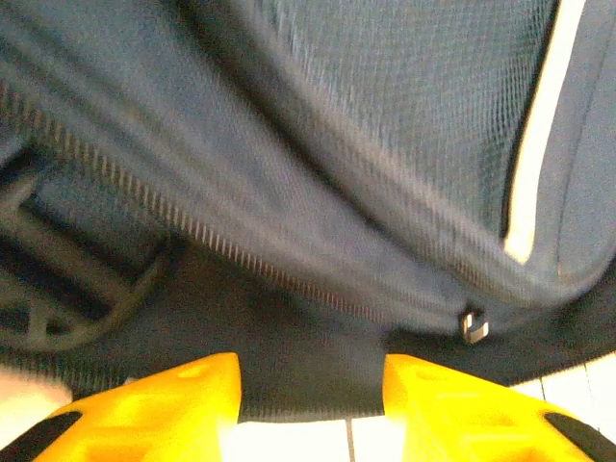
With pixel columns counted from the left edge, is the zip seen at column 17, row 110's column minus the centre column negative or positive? Negative.
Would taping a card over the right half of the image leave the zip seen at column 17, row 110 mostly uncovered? Yes.
